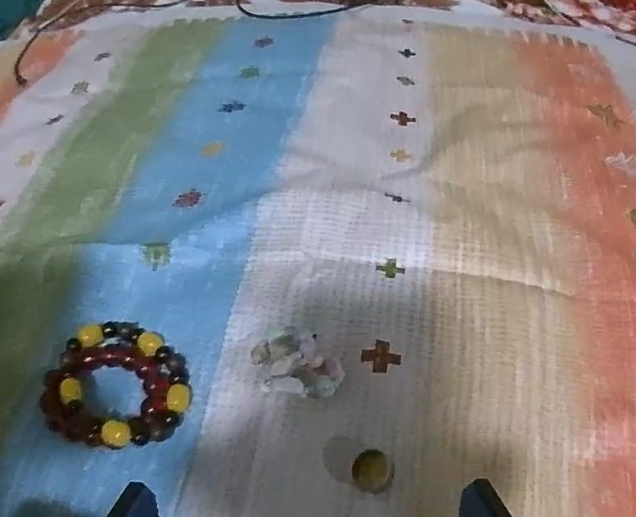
front-most of the spot at pixel (311, 287), the spot at pixel (348, 418): The spot at pixel (348, 418)
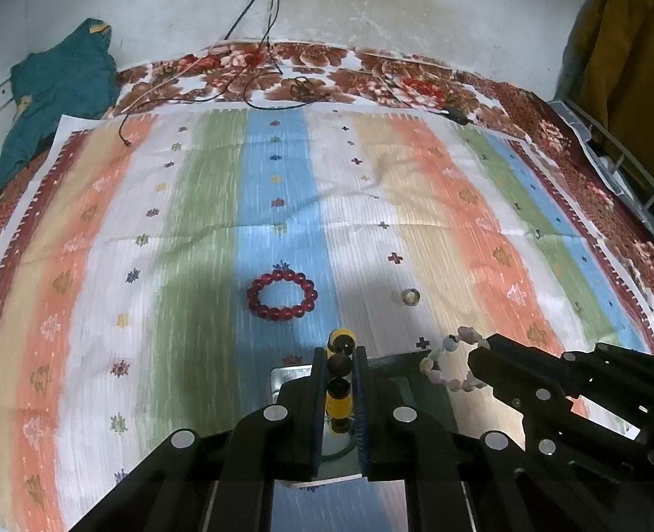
front-most of the spot at pixel (335, 64), the spot at pixel (554, 397): The spot at pixel (554, 397)
